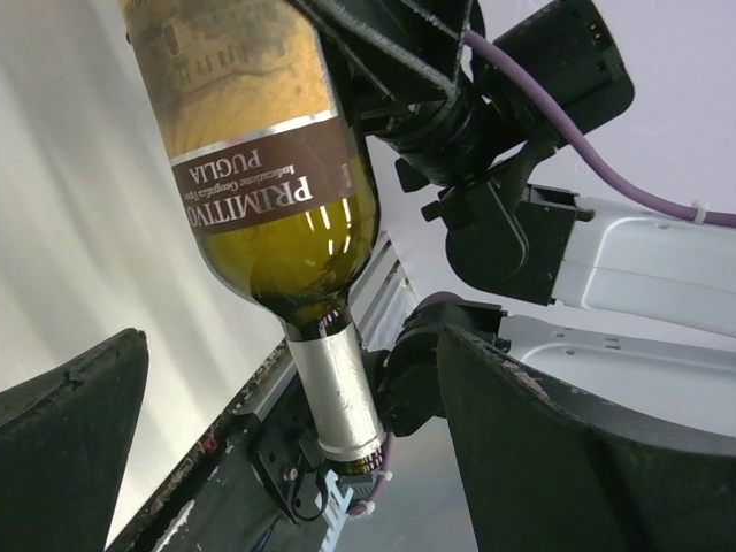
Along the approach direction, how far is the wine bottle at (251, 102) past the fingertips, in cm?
Close to 6.1 centimetres.
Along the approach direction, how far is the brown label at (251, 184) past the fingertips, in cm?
Close to 4.6 centimetres.
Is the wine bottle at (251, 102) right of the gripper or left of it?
Left, that's it.
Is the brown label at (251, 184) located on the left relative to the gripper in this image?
yes
